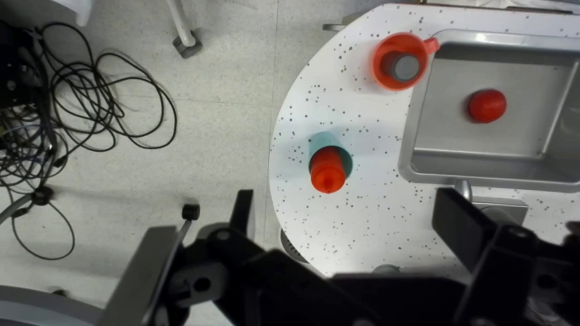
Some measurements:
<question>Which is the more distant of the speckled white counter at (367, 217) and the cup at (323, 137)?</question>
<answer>The speckled white counter, by depth.</answer>
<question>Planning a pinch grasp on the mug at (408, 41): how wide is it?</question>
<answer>roughly 5.7 cm</answer>
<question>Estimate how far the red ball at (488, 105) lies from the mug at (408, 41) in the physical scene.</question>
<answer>It comes to 17.9 cm.</answer>
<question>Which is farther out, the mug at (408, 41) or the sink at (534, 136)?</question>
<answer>The more distant is the sink.</answer>
